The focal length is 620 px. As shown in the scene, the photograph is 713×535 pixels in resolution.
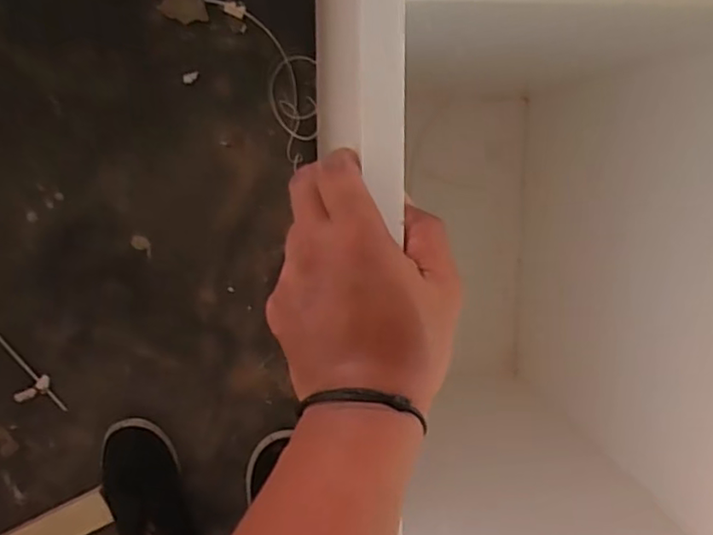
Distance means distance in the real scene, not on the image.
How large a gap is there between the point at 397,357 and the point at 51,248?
0.729 meters

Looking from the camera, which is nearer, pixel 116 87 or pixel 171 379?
pixel 116 87

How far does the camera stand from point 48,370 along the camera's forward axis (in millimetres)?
877

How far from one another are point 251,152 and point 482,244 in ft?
1.118

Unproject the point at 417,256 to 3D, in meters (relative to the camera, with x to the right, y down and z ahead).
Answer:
(0.028, -0.005, 0.289)

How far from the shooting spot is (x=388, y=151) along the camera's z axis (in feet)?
0.936

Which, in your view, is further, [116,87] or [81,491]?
[81,491]

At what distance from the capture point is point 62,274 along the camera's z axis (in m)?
0.850

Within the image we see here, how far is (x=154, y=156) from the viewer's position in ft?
2.714

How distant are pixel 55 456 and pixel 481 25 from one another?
83.9 centimetres

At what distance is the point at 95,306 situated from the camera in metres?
0.869

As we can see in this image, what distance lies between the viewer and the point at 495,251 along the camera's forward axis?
85.0 centimetres

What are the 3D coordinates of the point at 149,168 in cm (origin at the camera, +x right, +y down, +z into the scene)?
(-27.6, -13.2, 82.8)

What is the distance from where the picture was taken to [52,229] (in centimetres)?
84.2

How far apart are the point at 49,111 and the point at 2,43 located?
0.346ft

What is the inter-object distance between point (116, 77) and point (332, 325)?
0.679 m

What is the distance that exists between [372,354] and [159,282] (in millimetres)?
663

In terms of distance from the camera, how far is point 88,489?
88.9 centimetres

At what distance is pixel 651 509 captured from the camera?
534 mm

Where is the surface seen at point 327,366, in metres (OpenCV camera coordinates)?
(-0.012, 0.043, 0.268)
